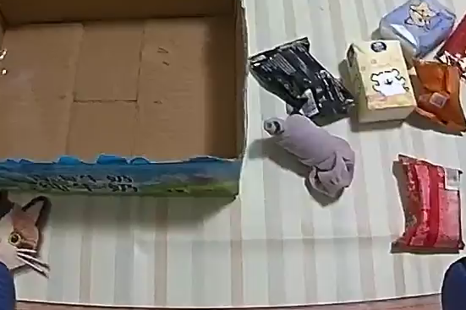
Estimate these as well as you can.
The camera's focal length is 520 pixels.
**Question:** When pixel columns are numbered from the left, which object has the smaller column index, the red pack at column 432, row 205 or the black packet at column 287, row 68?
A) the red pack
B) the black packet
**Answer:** B)

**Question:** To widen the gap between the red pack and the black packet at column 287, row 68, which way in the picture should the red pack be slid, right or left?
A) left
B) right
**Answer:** B)

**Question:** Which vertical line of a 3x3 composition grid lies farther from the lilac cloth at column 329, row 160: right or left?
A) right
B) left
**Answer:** B)

